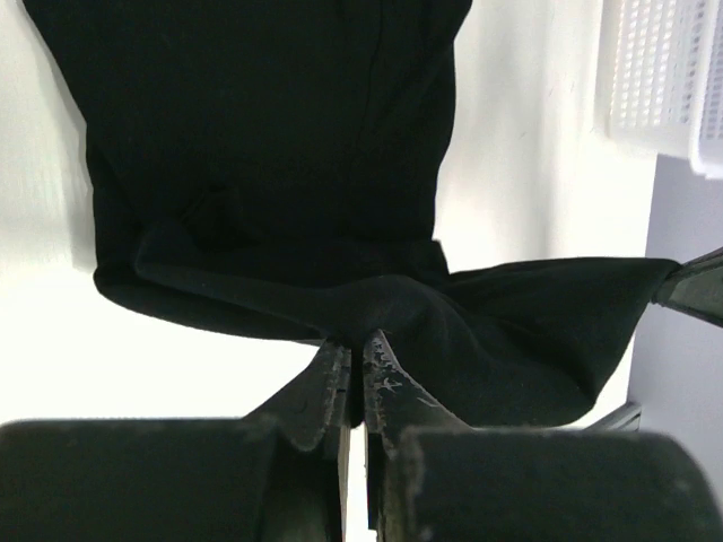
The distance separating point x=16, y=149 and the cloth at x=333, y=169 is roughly 178 mm.
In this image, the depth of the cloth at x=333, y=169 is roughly 331 mm.
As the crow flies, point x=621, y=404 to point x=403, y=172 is 582 mm.
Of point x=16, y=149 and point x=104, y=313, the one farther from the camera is point x=104, y=313.
